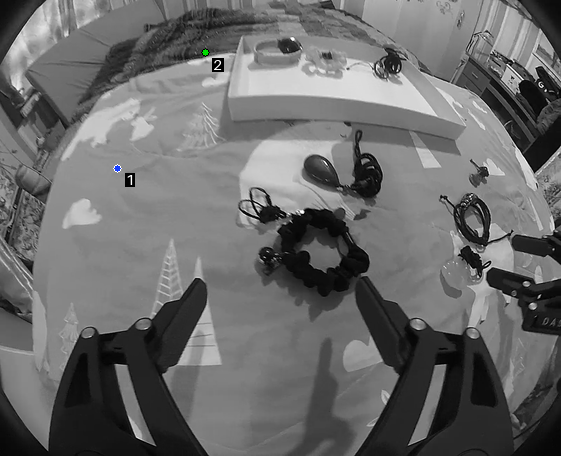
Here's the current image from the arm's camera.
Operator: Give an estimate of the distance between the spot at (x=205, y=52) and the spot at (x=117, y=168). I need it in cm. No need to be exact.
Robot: roughly 98cm
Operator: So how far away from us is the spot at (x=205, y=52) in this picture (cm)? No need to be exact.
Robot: roughly 77cm
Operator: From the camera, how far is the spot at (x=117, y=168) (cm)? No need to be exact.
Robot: roughly 19cm
